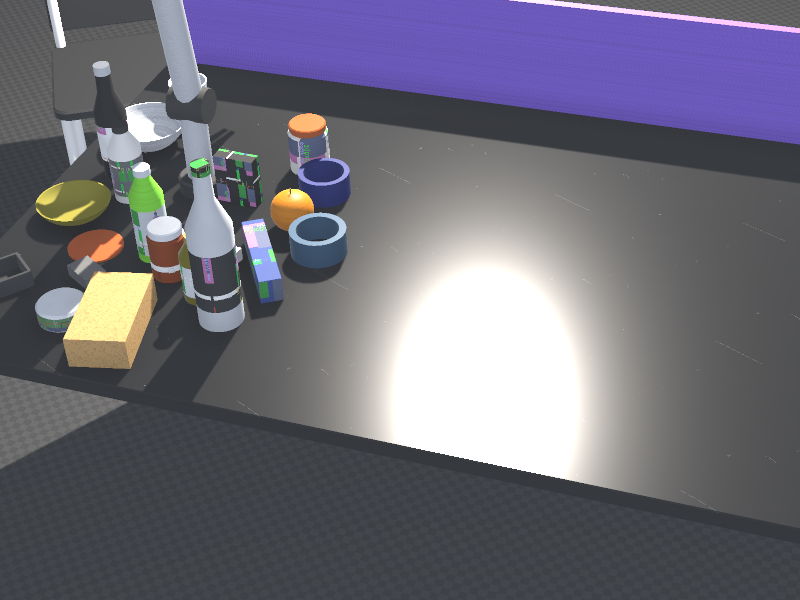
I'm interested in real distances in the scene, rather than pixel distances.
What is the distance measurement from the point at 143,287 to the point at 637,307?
814mm

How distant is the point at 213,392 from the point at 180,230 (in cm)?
32.7

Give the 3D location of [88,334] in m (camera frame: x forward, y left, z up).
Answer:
(2.152, 0.491, -0.054)

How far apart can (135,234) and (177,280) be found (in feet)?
0.390

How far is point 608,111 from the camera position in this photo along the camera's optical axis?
2.725 metres

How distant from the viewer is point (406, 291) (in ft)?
7.566

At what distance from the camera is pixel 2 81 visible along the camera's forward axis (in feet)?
15.635

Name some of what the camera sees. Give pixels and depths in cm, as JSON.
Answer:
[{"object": "box", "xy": [262, 261], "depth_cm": 231.1}, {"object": "bowl", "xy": [152, 126], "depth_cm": 275.0}]

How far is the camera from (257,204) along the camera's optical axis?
251.8 cm

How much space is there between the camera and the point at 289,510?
10.181ft

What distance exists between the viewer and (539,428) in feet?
6.661

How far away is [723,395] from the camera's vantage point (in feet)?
6.806

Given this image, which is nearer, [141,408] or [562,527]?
[562,527]

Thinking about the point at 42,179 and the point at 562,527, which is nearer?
the point at 562,527

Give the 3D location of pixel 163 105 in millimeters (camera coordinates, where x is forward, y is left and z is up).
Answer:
(2745, 476, 391)

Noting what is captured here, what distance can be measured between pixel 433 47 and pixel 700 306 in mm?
850

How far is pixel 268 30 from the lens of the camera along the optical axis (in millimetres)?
2868

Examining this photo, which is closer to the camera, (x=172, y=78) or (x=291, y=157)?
(x=172, y=78)
